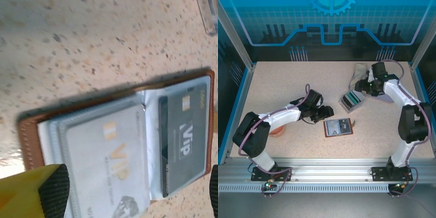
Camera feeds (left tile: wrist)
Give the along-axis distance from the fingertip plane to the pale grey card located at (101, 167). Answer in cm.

approx. 4.6 centimeters

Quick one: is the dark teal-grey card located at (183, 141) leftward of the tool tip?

no

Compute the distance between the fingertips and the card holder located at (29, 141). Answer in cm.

approx. 7.1 centimeters

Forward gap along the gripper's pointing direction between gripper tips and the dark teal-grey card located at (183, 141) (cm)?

approx. 8.8 centimeters

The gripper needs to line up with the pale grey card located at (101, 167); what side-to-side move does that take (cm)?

left by 2.4 centimeters

